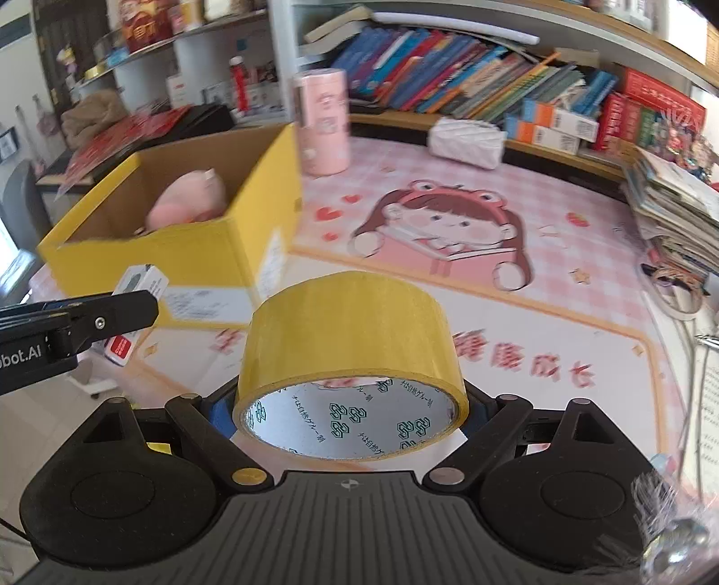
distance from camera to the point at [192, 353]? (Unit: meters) approximately 0.277 meters
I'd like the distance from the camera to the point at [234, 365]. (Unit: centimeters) approximately 26.8 centimeters
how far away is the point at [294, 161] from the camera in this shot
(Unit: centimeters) approximately 37.0 centimeters
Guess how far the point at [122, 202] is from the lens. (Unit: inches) approximately 14.0 inches
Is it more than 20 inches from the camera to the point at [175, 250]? no
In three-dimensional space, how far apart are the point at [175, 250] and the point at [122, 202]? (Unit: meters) approximately 0.232 meters
